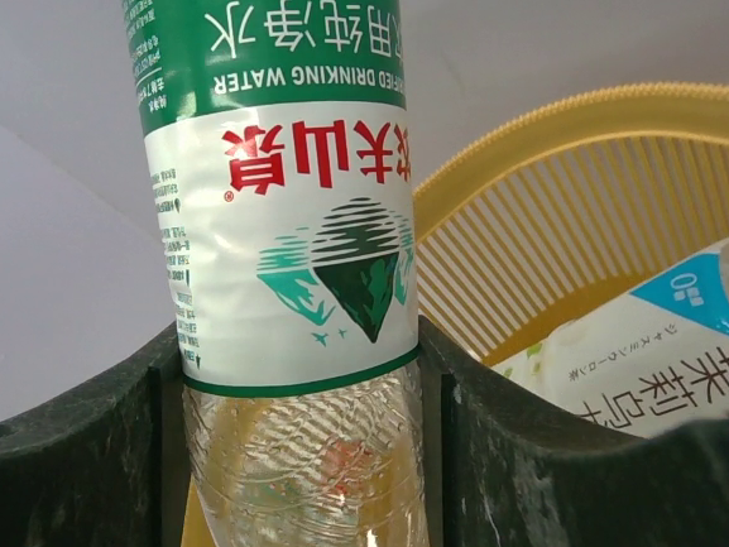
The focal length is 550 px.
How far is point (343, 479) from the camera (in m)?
0.112
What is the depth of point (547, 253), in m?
0.264
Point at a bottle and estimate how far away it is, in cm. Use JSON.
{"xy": [264, 28], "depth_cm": 10.2}
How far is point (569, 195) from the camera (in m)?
0.236
